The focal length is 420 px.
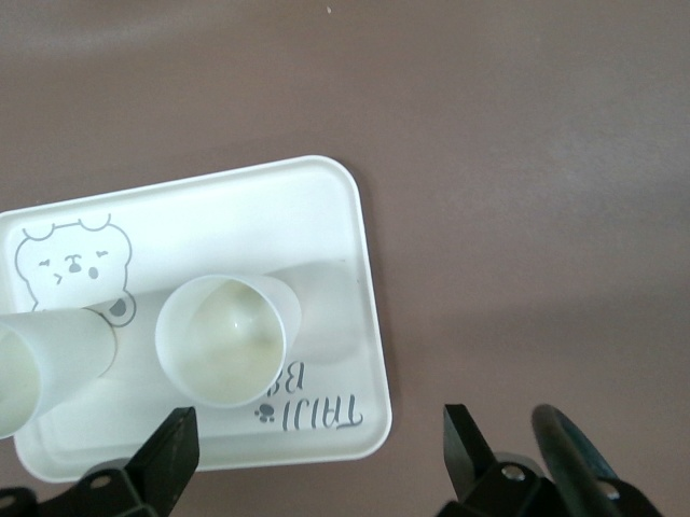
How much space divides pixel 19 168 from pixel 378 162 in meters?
0.29

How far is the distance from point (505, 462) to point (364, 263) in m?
0.20

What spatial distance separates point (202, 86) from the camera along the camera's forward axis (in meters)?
0.31

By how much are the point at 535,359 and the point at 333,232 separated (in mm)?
170

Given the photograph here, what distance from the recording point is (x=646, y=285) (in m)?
0.28

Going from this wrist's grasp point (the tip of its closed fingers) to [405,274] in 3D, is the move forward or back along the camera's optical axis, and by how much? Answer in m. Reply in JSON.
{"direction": "forward", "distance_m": 0.139}

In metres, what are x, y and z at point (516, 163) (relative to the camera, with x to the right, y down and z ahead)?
(0.118, -0.068, 0.289)

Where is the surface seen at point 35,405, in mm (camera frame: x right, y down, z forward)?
(-191, 89, 253)

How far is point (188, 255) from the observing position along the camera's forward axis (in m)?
0.32

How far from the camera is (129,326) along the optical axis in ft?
1.08

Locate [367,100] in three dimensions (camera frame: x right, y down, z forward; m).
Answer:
(0.014, -0.114, 0.298)

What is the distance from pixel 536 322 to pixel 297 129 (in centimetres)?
22.1

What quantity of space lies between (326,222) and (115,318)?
0.19m

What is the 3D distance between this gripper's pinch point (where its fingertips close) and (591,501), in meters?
0.10

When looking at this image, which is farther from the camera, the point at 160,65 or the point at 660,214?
the point at 160,65

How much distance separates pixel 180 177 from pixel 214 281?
9.5 centimetres

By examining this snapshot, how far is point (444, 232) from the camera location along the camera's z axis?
11.72 inches

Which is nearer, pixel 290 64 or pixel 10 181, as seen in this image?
pixel 290 64

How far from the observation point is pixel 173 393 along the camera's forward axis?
1.079 feet

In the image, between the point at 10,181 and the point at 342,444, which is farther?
the point at 10,181

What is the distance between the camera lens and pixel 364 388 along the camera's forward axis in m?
0.31

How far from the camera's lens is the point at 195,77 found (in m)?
0.31

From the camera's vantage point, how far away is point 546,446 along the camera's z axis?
0.372ft

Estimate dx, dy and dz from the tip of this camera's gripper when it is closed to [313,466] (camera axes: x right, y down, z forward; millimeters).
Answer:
(-16, 101, 158)

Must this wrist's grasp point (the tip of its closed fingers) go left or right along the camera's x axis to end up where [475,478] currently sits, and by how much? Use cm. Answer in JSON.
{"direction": "right", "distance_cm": 4.5}

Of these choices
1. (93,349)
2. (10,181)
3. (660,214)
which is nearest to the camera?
(660,214)

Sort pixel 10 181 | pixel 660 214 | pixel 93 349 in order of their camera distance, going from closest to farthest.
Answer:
pixel 660 214 → pixel 93 349 → pixel 10 181
